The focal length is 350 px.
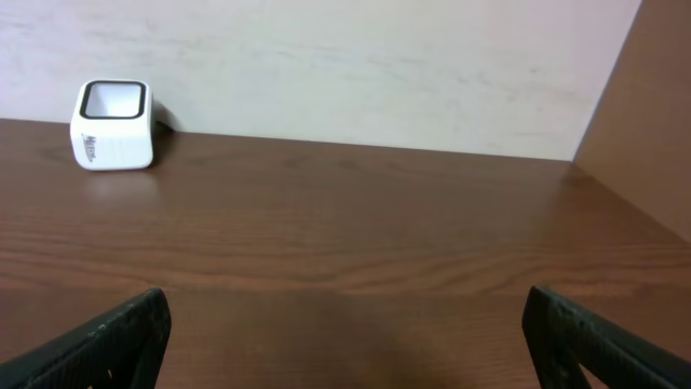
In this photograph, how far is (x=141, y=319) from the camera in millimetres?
81

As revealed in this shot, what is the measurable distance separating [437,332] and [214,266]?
213mm

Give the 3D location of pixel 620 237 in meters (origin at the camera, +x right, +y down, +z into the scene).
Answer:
(0.374, 0.059, 0.466)

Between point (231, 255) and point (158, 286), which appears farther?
point (231, 255)

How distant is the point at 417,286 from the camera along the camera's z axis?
34.3 cm

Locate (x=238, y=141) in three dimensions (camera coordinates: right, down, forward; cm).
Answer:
(-17.4, -8.7, 58.3)

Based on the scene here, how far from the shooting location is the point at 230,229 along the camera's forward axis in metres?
0.38

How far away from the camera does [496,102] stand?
599 millimetres

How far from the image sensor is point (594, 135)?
0.62m

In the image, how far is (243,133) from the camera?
595 millimetres

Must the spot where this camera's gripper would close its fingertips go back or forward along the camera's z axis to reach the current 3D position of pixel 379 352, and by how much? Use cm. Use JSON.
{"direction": "forward", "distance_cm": 18.0}

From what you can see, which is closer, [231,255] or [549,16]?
[231,255]

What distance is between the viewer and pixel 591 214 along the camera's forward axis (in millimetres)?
509

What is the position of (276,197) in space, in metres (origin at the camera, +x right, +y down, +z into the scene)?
(-0.084, 0.005, 0.451)

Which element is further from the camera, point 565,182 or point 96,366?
point 565,182

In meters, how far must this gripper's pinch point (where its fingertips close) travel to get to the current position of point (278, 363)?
0.19

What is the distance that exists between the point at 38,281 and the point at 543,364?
0.37 m

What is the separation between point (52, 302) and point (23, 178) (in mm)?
232

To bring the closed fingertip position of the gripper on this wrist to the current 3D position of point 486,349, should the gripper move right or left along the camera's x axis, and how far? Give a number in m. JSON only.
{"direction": "right", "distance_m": 0.120}

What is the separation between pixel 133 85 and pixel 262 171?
0.680 ft

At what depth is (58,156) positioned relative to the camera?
473mm

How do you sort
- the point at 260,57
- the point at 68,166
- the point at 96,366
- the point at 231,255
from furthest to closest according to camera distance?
the point at 260,57 > the point at 68,166 > the point at 231,255 > the point at 96,366

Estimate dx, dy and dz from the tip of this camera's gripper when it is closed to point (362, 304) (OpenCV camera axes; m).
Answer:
(0.018, 0.065, 0.221)

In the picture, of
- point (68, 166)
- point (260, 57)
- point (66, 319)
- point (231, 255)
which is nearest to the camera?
point (66, 319)

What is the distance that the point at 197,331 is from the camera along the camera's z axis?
27.2 cm

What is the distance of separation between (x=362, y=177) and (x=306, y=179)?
85 millimetres

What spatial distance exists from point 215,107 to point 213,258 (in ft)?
1.03
